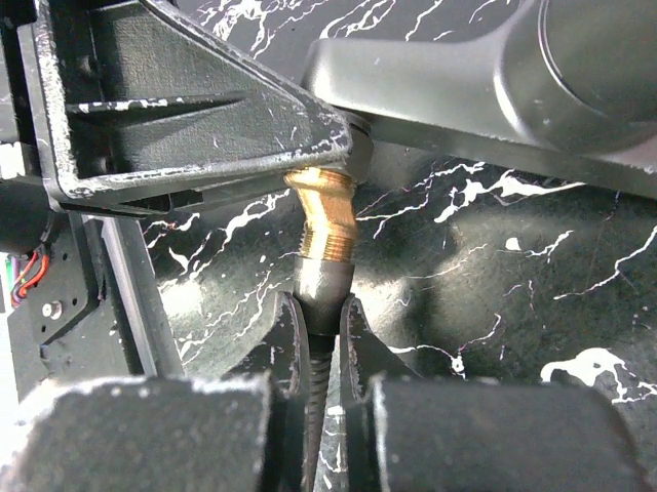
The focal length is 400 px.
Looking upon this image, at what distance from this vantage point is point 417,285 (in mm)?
190

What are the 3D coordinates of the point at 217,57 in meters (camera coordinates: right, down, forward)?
(-0.035, -0.059, 0.121)

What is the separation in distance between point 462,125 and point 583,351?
0.104m

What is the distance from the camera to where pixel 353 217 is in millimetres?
140

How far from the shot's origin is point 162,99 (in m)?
0.116

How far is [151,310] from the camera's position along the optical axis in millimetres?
270

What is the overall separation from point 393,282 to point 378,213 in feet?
0.119

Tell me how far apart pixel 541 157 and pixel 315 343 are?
0.301ft

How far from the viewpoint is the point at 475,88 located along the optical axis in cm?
11.8

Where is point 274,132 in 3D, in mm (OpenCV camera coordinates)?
(-17, -35, 121)

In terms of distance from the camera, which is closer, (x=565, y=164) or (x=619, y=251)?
(x=565, y=164)

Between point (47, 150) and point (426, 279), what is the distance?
152 mm

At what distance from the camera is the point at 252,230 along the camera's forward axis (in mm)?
241

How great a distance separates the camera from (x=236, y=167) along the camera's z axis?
11.9 centimetres

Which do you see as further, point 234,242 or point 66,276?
point 66,276

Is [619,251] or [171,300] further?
[171,300]

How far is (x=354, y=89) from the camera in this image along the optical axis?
0.125 metres

